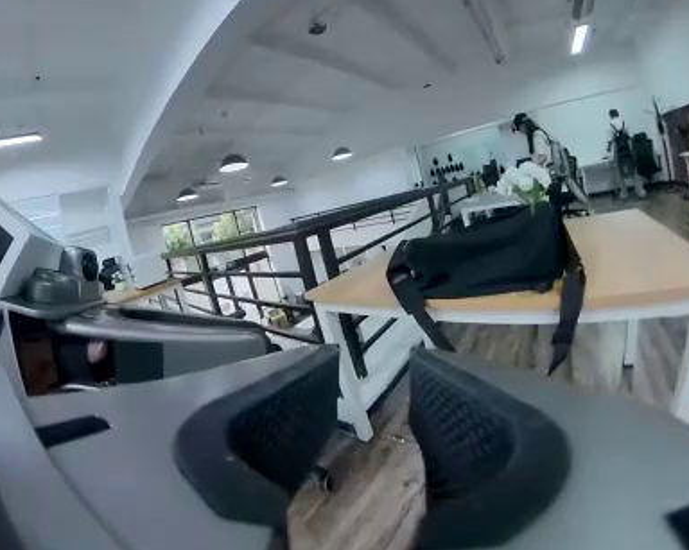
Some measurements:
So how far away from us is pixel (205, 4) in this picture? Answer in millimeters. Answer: Its depth is about 997 mm.
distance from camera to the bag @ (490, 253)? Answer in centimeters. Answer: 58.3 cm from the camera.
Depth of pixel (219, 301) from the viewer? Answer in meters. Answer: Approximately 2.078 m.
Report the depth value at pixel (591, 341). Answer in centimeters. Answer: Roughly 116.4 cm.
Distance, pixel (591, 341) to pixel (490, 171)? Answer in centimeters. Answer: That's roughly 326.1 cm.
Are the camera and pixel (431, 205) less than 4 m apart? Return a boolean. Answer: True
